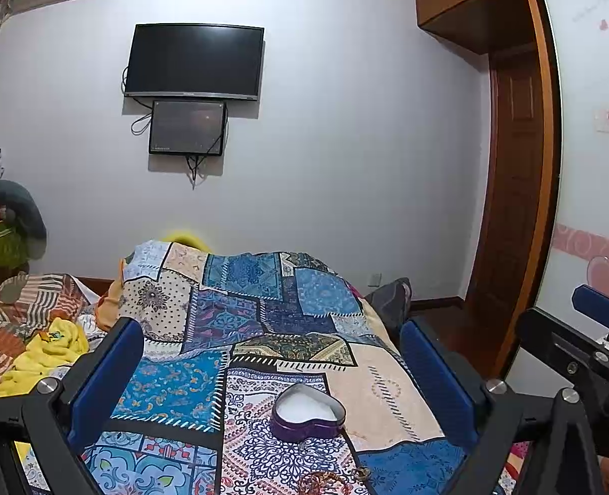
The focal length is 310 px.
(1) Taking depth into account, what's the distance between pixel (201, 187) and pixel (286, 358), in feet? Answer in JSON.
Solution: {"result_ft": 4.2}
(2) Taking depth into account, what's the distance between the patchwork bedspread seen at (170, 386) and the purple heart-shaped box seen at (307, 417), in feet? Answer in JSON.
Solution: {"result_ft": 0.7}
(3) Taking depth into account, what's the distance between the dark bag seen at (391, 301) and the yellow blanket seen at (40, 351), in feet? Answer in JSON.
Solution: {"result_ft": 5.6}
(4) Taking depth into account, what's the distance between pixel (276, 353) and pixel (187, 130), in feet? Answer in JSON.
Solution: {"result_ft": 4.3}
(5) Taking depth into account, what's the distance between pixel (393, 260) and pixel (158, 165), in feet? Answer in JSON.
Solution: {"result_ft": 5.3}
